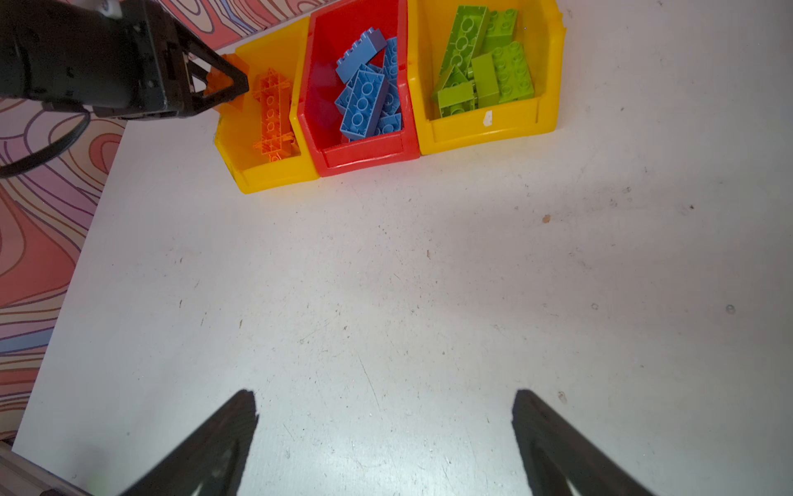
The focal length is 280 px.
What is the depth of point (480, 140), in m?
0.261
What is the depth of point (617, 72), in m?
0.260
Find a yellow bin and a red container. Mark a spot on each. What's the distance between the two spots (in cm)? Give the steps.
Yellow bin: at (524, 118), depth ~ 24.4 cm
Red container: at (340, 21), depth ~ 33.1 cm
Difference in the image plane ~ 22.7 cm
Depth difference = 33.1 - 24.4 = 8.7 cm
Total distance = sqrt(difference in the image plane**2 + depth difference**2) = sqrt(22.7**2 + 8.7**2) = 24.3 cm
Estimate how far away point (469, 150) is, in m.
0.295
